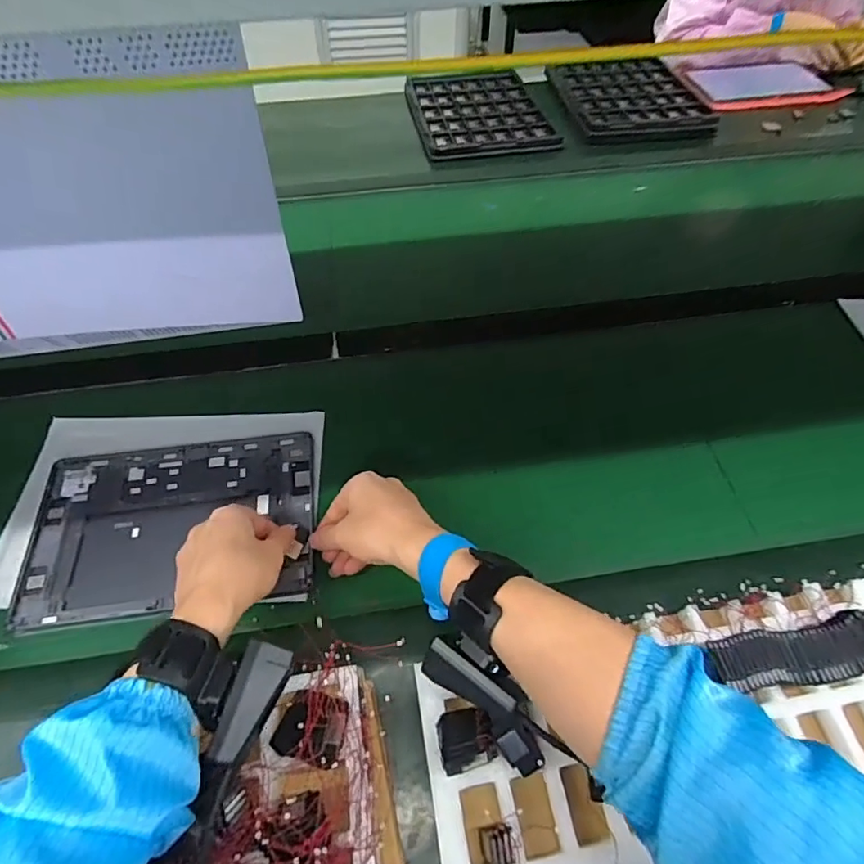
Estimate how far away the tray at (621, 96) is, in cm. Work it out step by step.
Edge pixels: (546, 71), (715, 134)
True span ≈ 32.9 cm
Apparent span = √((715 - 546)² + (134 - 71)²) = 180 px
Focal length ≈ 520 px
Distance = focal length · true span / apparent span = 520 · 32.9 / 180 = 95.0 cm
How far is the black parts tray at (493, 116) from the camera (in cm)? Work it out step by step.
Edge pixels: (406, 81), (562, 147)
True span ≈ 30.9 cm
Apparent span = √((562 - 406)² + (147 - 81)²) = 169 px
Distance = focal length · true span / apparent span = 520 · 30.9 / 169 = 95.1 cm
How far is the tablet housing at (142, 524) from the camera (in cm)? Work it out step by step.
Edge pixels: (26, 547), (314, 514)
True span ≈ 27.3 cm
Apparent span = √((314 - 26)² + (547 - 514)²) = 290 px
Distance = focal length · true span / apparent span = 520 · 27.3 / 290 = 49.0 cm
